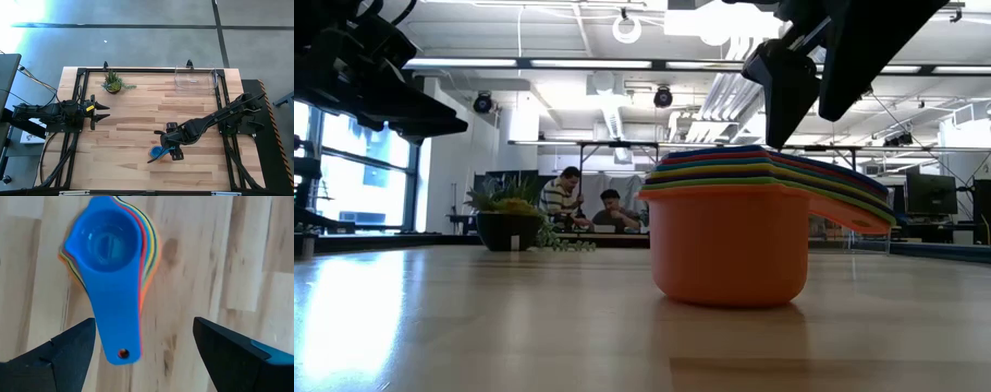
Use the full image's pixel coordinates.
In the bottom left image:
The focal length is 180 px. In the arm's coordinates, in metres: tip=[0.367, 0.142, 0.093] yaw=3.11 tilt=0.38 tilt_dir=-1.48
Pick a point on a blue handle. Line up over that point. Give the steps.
Blue handle: at (115, 334)
Spot straight below the gripper: (143, 311)
Error right in the image ≈ -0.025 m
Error up in the image ≈ -0.014 m
Image right, in the arm's axes = (cos(yaw), sin(yaw)) = (cos(3.11), sin(3.11)) = (-1.000, 0.032)
Image up, in the arm's axes = (-sin(yaw), cos(yaw)) = (-0.032, -1.000)
Move = error right * image right + error up * image up = -0.025 * (-1.000, 0.032) + (-0.014) * (-0.032, -1.000) = (0.025, 0.013) m
Target = tip + move = (0.367, 0.142) + (0.025, 0.013) = (0.392, 0.155) m
Length of the move = sqrt(0.025^2 + 0.013^2) = 0.028 m
Already lined up (within 0.02 m)? 0.028 >= 0.02, so no
